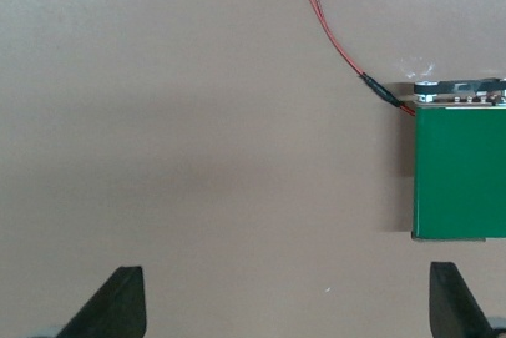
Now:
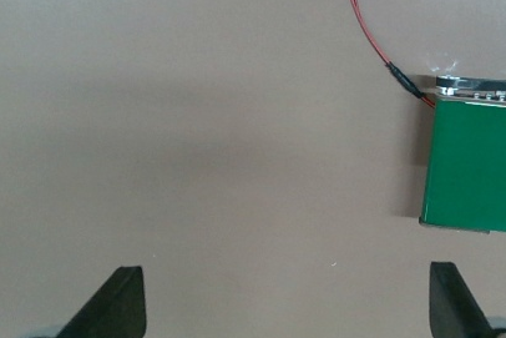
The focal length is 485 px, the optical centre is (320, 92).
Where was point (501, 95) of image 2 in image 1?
[482, 96]
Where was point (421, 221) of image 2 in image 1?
[414, 235]
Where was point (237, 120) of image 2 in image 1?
[209, 150]
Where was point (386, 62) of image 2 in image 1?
[360, 73]
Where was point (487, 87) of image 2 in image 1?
[467, 89]
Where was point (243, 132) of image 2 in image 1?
[217, 162]
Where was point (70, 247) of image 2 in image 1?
[43, 305]
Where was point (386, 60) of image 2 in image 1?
[360, 71]
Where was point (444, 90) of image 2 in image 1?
[422, 97]
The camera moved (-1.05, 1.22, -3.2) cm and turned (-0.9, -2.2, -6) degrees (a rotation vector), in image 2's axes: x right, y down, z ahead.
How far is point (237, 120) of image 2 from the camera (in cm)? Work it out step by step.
In image 1: (209, 150)
Lens distortion: small
Corrected for the turn = (209, 150) rotated by (0.9, 2.2, 6) degrees = (224, 131)
Shift in x = 224 − 237 = -13 px
Pixels from centre = 224 − 320 = -96 px
Depth = (focal length × move right − pixels from centre × move ahead) / shift = (485 × (-1.05) − (-96) × (-3.2)) / (-13) = (-509.25 − 307.2) / (-13) = -816.45 / (-13) = 62.8 cm
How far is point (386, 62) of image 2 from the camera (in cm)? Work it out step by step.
In image 1: (360, 73)
Lens distortion: small
Corrected for the turn = (360, 73) rotated by (0.9, 2.2, 6) degrees = (381, 71)
Shift in y = 71 − 62 = 9 px, too small to triangulate
Depth ≈ 60.7 cm
